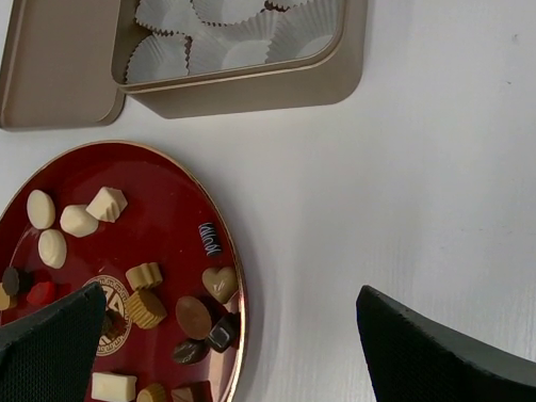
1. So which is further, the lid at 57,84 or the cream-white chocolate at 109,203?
When the lid at 57,84 and the cream-white chocolate at 109,203 are compared by camera distance, the farther is the lid.
